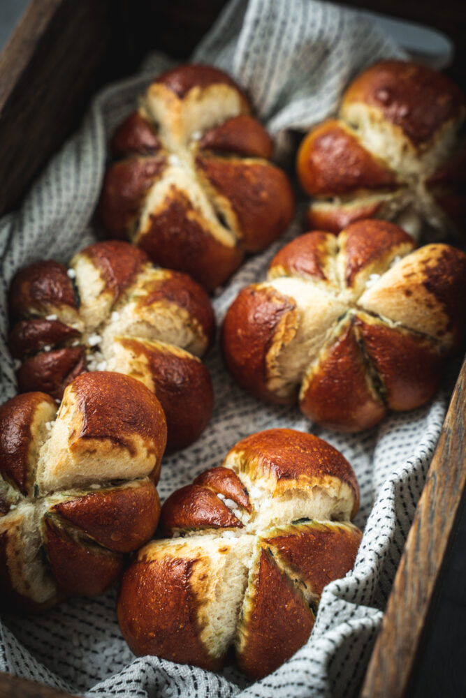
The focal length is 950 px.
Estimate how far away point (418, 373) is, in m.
0.397
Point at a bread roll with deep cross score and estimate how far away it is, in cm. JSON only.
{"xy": [245, 555], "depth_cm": 34.8}
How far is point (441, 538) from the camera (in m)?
0.312
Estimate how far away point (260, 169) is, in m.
0.450
